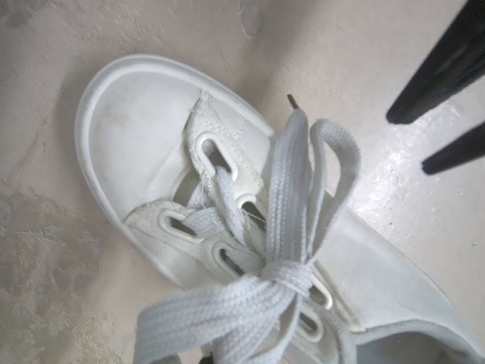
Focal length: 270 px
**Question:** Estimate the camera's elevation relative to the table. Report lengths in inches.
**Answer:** 6.9 inches

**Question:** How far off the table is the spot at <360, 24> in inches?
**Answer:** 0.0 inches

